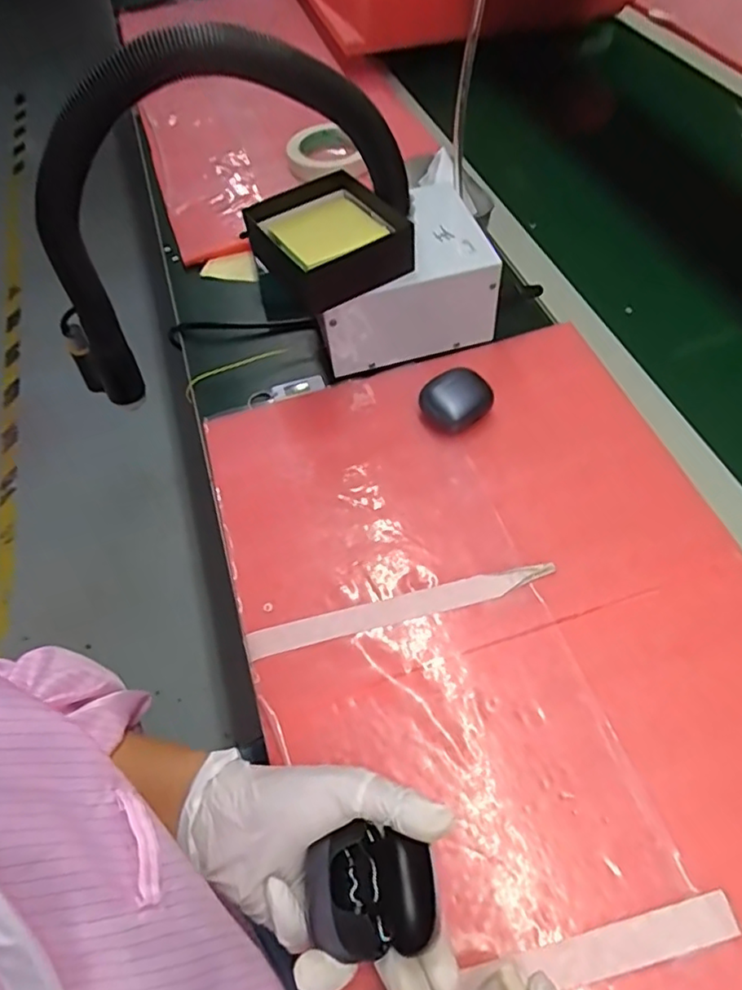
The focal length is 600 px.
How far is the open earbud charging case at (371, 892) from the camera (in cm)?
28.6
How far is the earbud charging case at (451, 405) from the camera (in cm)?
50.2
